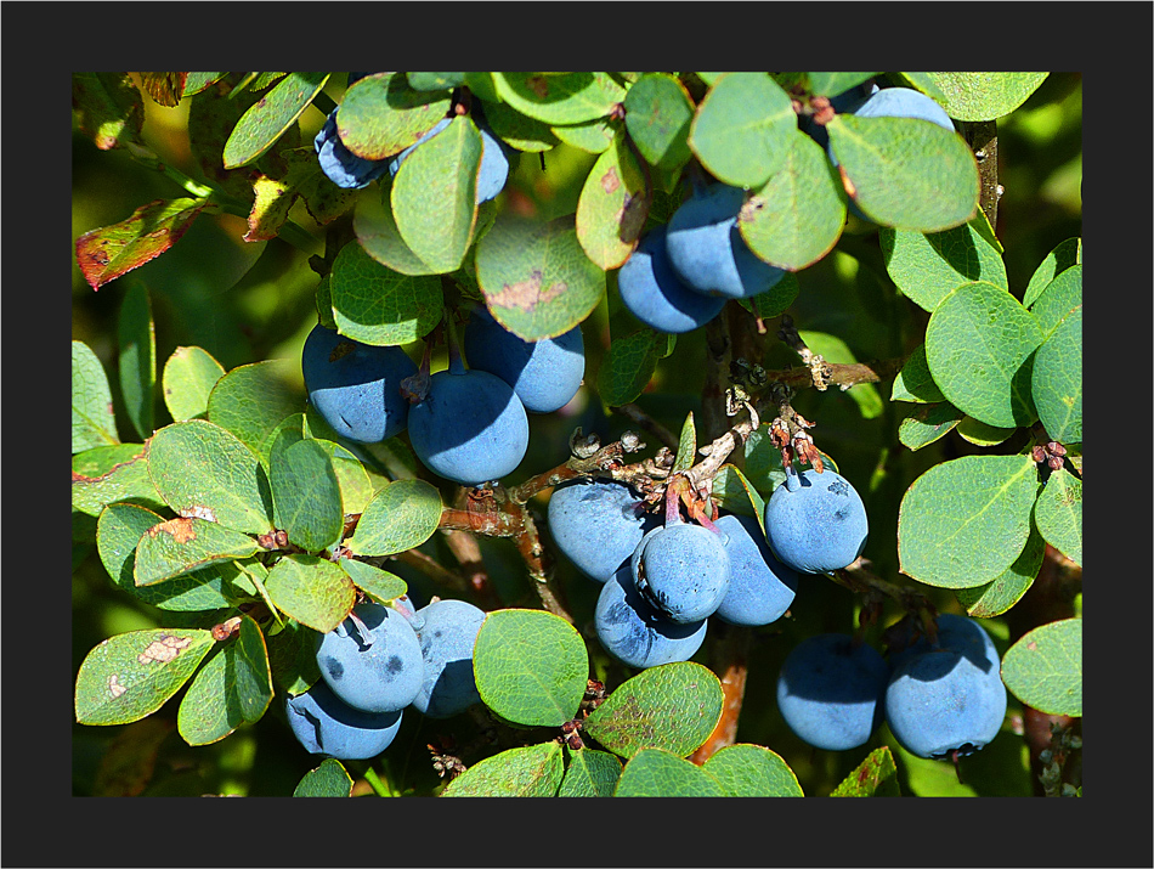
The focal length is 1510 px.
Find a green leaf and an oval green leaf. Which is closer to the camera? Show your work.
Green leaf: pixel (137, 359), depth ≈ 13.7 cm
Oval green leaf: pixel (906, 171), depth ≈ 10.2 cm
Compare the depths: 10.2 < 13.7
Closer to the camera: oval green leaf
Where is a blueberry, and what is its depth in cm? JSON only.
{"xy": [946, 692], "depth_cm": 12.4}
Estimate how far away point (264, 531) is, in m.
0.115
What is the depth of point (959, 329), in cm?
11.3
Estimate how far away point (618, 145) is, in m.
0.106
